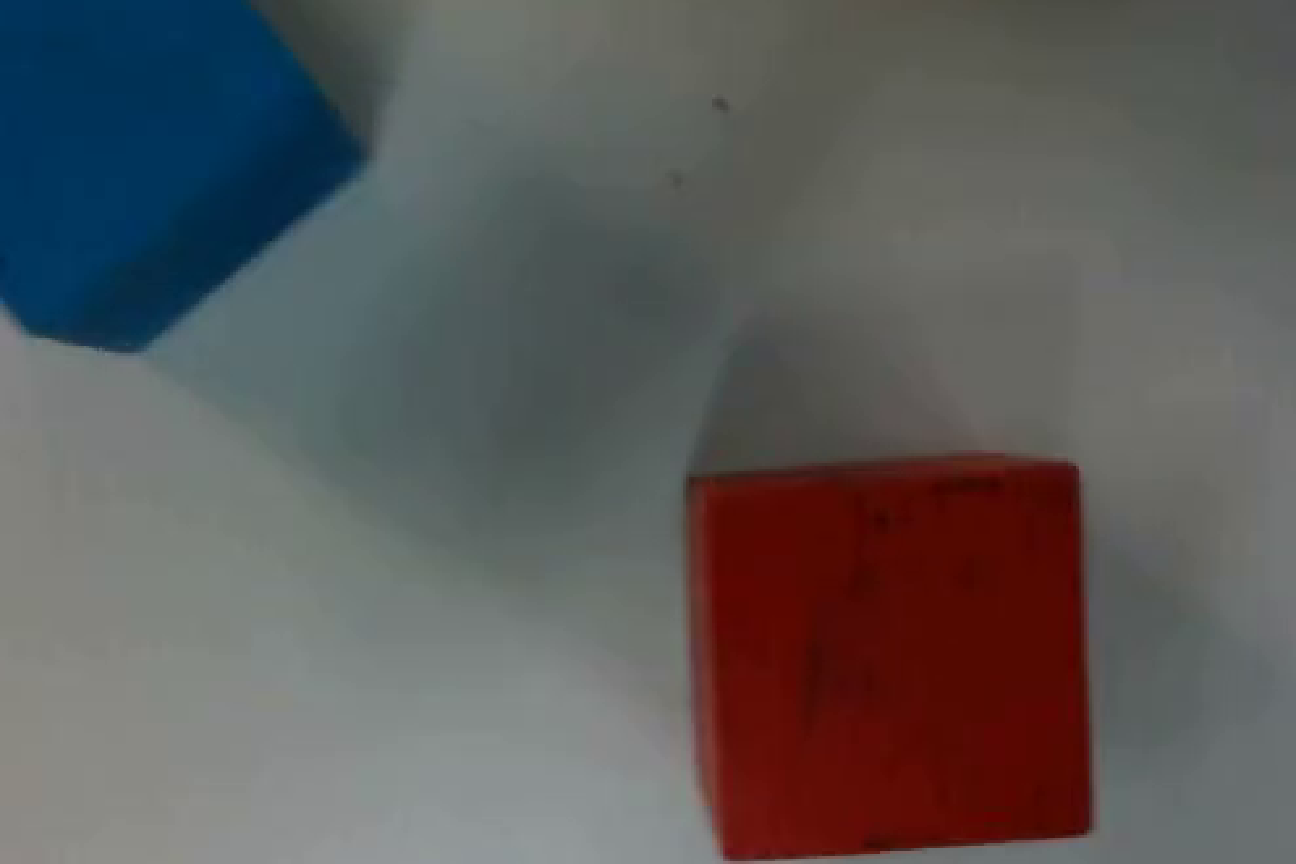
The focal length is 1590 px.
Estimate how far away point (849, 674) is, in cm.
20.9
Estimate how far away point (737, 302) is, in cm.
25.4
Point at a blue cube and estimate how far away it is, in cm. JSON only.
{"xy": [48, 56], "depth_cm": 20.3}
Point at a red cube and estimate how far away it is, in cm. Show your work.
Position in the image: (886, 611)
Edges: (880, 465), (899, 850)
Size in the image = √((899 − 880)² + (850 − 465)²) = 385 px
Real size ≈ 5.1 cm
Depth = focal length × real size / size in the image = 1590 × 5.1 / 385 = 21.1 cm
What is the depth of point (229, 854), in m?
0.257
